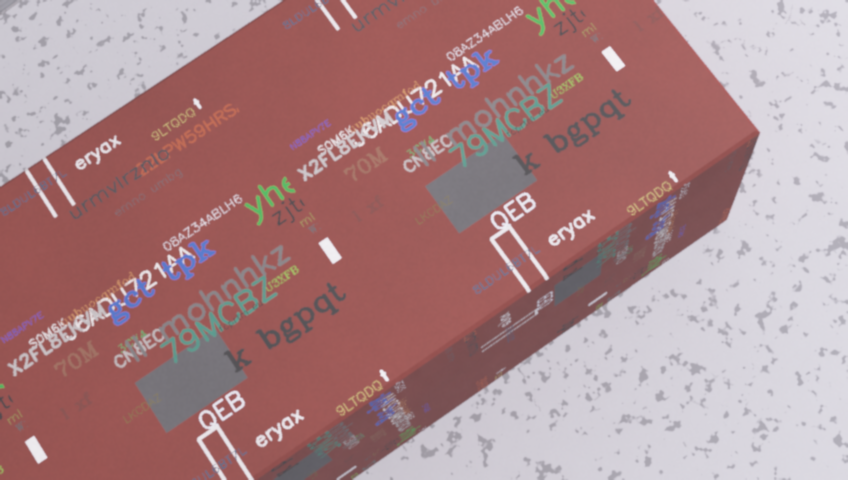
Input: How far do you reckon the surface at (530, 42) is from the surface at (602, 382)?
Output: About 9.0 centimeters.
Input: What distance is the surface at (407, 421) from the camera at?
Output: 35.0 centimeters from the camera.
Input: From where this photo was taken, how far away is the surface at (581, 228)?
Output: Estimated at 31.4 centimeters.
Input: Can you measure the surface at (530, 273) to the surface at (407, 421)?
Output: It's about 5.6 centimeters.
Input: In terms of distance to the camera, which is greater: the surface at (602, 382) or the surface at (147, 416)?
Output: Looks like the surface at (602, 382).
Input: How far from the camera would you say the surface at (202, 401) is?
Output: Looks like 31.1 centimeters.
